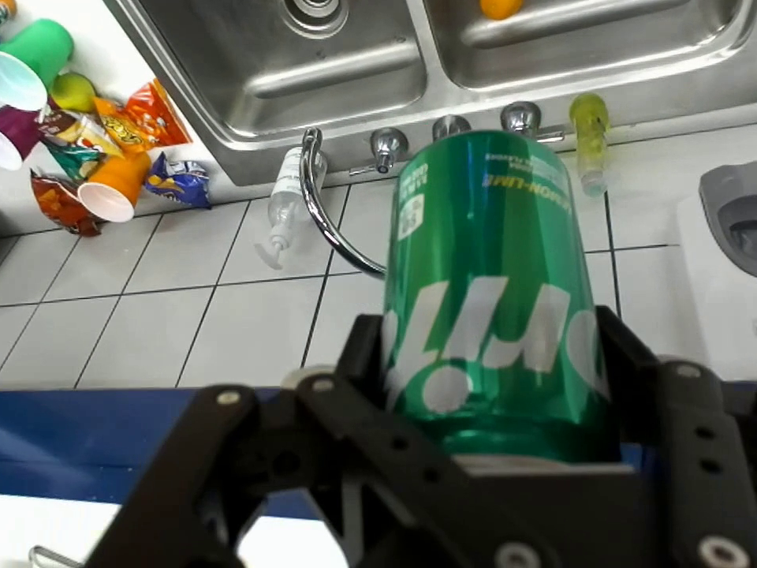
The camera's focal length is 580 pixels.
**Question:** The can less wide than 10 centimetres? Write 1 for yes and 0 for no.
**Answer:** 1

